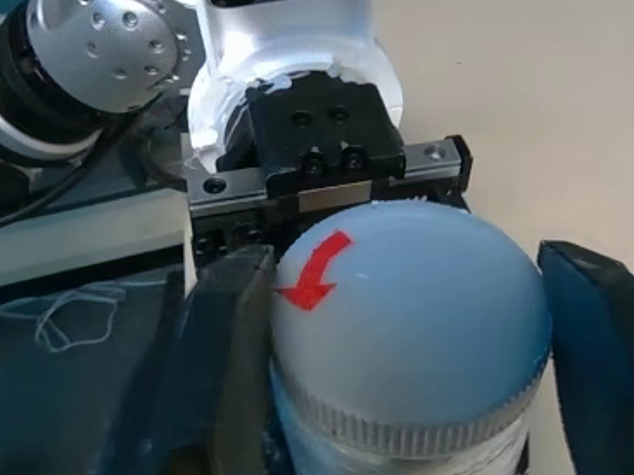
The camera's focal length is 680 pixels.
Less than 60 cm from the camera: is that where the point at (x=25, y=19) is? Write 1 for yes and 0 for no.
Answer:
1
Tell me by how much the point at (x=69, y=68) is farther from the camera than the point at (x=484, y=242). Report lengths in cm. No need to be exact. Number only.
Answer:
18
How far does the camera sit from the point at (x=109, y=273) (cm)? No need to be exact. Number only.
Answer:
142
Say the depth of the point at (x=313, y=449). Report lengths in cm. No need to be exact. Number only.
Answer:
12
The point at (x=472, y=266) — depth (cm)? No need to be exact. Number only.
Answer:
12
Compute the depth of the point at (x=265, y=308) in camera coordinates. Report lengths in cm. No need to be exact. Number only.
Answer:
12
